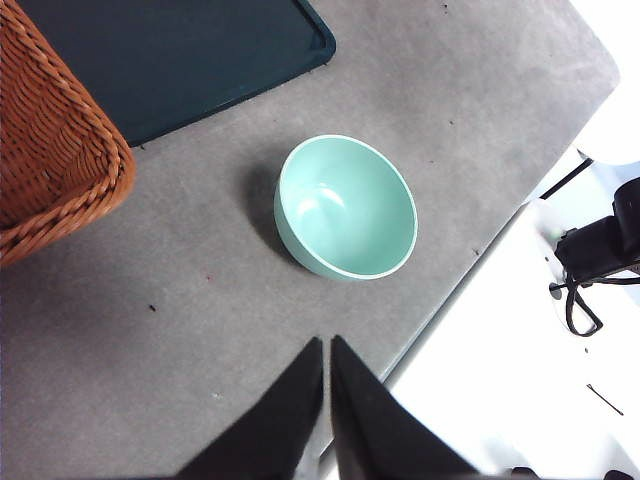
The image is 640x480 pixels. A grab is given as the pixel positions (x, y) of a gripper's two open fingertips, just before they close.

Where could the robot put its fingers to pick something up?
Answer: [[328, 248], [333, 316]]

